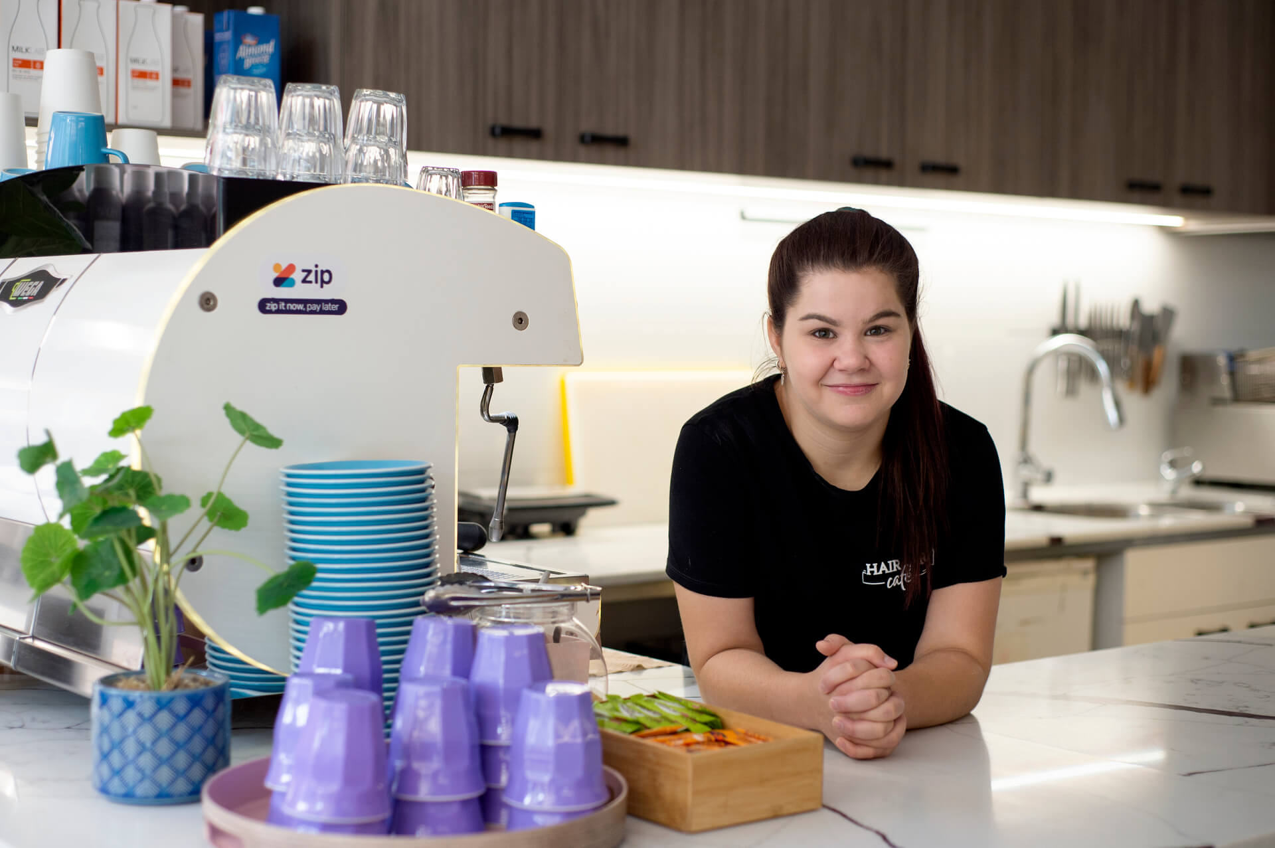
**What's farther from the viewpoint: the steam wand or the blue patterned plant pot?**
The steam wand, by depth.

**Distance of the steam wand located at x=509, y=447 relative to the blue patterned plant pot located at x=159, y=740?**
The distance is about 0.57 m.

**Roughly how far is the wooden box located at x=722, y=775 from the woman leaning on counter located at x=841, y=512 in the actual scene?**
That's roughly 0.70 m.

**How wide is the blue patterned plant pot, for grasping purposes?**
It measures about 0.12 m.

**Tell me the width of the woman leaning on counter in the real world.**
roughly 0.38 m

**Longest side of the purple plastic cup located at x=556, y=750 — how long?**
0.10 m or so.

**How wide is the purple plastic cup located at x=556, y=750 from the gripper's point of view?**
Just about 0.07 m.

